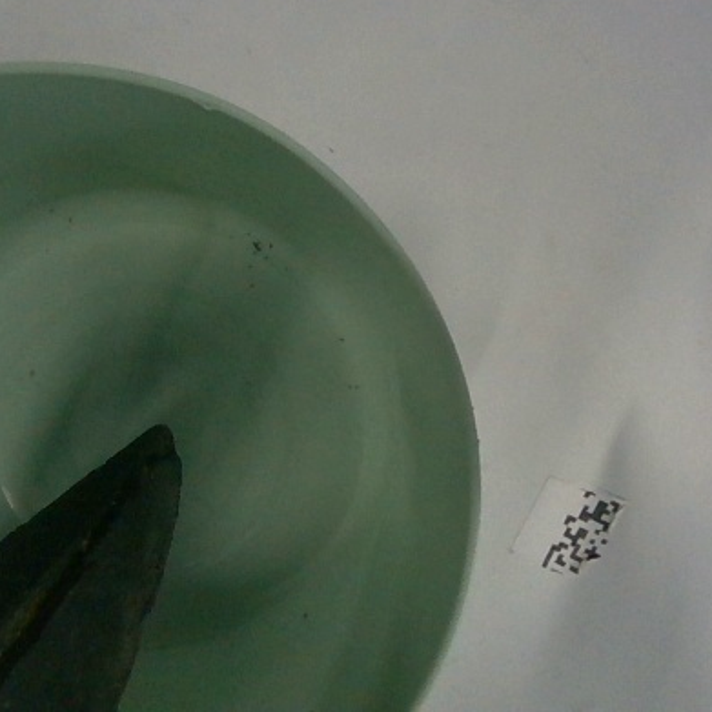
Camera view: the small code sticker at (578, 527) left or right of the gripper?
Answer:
The answer is right.
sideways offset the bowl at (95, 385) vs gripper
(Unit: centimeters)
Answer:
About 7.2 cm left.
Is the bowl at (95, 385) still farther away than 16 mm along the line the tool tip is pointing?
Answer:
Yes.
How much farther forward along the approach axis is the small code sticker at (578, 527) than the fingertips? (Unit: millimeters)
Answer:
Approximately 29 mm.
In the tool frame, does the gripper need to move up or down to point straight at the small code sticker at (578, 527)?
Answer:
The gripper should go down.
